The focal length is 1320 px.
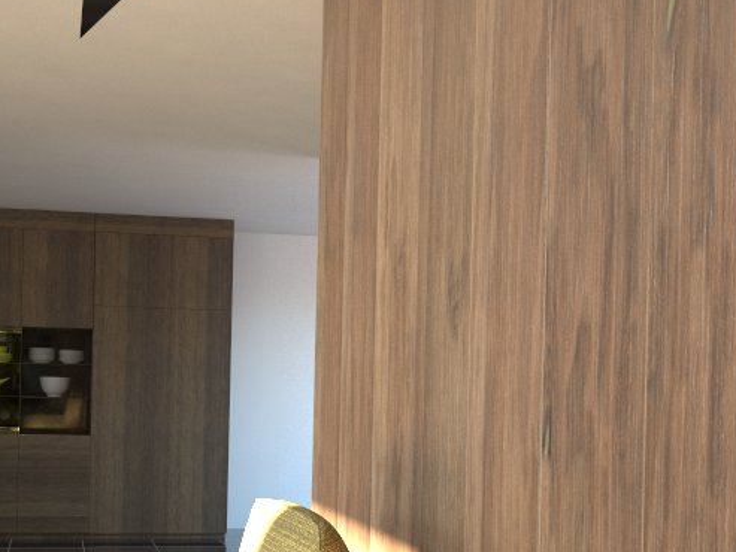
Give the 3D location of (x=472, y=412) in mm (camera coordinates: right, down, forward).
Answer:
(152, 199, 1917)

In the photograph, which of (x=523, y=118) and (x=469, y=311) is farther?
(x=469, y=311)

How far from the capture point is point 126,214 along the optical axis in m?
11.0

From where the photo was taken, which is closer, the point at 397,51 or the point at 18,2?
the point at 397,51

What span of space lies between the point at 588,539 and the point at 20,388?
33.2 feet

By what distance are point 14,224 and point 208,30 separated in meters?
5.93

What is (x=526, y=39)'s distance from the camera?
177 cm

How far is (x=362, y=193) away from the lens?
268 centimetres

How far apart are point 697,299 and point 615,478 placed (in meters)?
0.26

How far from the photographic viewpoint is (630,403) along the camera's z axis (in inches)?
55.0

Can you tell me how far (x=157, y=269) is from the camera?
11.0 meters

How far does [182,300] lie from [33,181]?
2095mm

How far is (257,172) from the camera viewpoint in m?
8.72

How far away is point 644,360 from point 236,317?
10.8 meters

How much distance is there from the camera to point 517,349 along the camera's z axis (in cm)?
175

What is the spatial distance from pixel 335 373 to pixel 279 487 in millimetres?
9320

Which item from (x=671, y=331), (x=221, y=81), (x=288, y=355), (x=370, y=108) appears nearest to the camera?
(x=671, y=331)

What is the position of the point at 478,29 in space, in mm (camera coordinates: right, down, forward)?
(162, -360, 1979)

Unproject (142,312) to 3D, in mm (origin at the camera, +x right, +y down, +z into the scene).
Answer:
(-1868, 305, 10955)

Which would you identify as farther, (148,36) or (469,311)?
(148,36)

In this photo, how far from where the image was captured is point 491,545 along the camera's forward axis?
1804mm

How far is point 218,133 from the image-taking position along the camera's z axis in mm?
7425

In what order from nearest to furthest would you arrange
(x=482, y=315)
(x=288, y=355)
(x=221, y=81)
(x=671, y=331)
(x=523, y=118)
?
(x=671, y=331)
(x=523, y=118)
(x=482, y=315)
(x=221, y=81)
(x=288, y=355)
